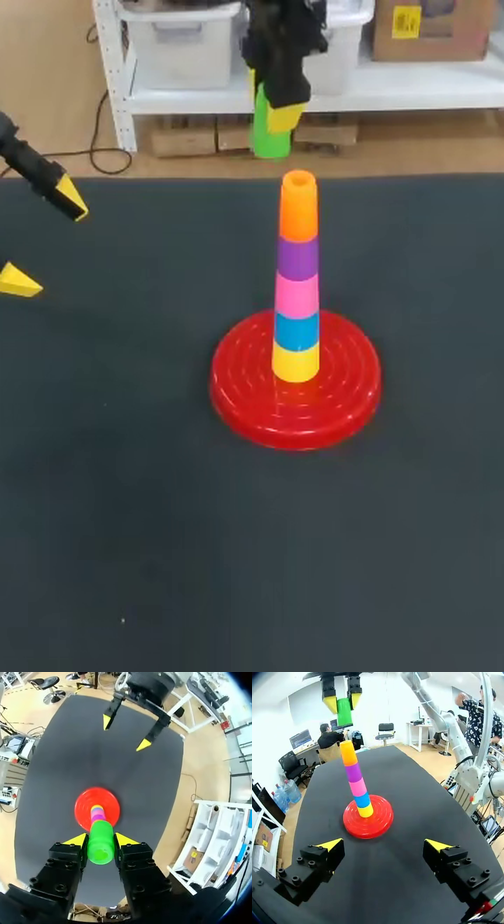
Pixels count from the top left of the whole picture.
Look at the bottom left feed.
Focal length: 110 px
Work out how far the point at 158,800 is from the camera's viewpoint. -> 48.8 cm
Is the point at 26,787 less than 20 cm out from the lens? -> no
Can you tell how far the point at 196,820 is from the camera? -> 133.9 cm
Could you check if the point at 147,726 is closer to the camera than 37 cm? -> no
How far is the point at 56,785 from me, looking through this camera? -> 36.5 cm
